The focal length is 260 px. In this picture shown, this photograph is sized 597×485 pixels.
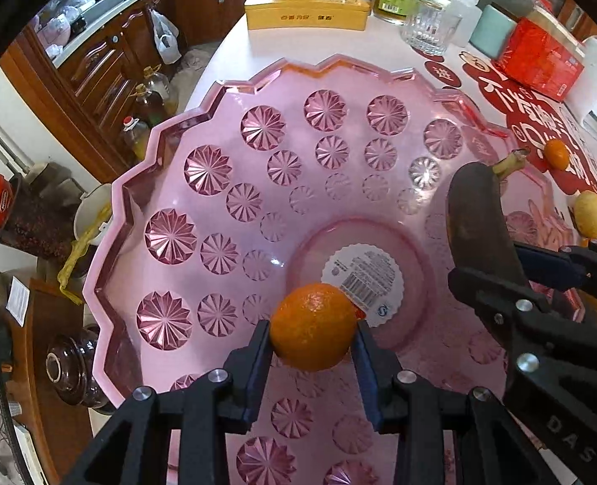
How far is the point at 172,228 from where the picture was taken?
0.12 metres

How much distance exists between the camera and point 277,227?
15.9 centimetres

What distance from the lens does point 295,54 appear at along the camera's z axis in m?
0.25

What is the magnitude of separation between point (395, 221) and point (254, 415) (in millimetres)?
147

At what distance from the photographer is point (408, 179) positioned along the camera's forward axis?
6.44 inches

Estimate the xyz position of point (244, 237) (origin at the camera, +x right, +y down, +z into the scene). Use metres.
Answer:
(-0.032, -0.003, 0.149)

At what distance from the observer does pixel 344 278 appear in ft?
0.50

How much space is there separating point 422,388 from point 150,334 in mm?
112

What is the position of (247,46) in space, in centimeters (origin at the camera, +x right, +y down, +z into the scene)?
(-6.9, -25.9, 26.3)

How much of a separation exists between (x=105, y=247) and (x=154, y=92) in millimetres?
1292

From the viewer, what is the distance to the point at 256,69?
0.24m

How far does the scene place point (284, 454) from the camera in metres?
0.09

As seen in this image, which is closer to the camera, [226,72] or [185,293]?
[185,293]

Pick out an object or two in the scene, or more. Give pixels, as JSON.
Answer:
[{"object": "pink cut-glass fruit bowl", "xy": [209, 117]}]

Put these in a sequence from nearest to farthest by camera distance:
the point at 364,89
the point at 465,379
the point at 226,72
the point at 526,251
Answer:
the point at 526,251
the point at 465,379
the point at 364,89
the point at 226,72

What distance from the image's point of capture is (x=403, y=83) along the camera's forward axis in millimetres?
141

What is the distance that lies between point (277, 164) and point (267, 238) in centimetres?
4.7

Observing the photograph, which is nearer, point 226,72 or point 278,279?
point 278,279
